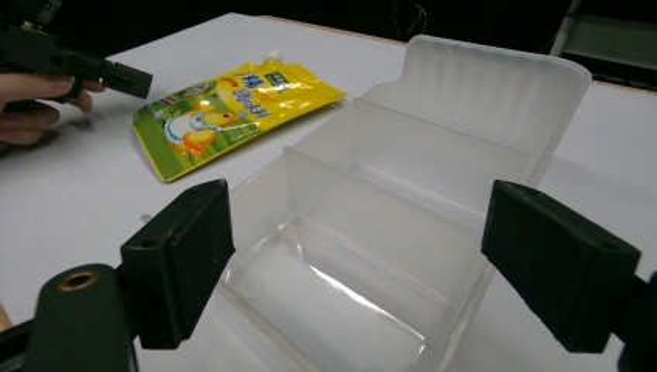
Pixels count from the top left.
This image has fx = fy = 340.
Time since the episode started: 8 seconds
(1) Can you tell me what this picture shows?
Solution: Two black gripper jaws frame an empty translucent plastic container with dividers, with a colourful pouch beside it and a hand holding a black device at the left.
(2) Check whether the distance from the camera to the spot at pixel <158, 273> is below 5 inches. Return JSON.
Solution: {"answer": true}
(3) I'd like the distance from the camera to the spot at pixel <264, 163>. Measure in inches. Return JSON.
Solution: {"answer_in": 11.9}
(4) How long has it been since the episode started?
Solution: 8 seconds
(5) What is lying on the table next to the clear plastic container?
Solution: A yellow and green pouch
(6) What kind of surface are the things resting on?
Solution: They are resting on a white tabletop.
(7) Need to know the nearer one: the empty tray at <496, 86> or the pouch at <233, 99>. Return JSON.
Solution: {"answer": "empty tray"}
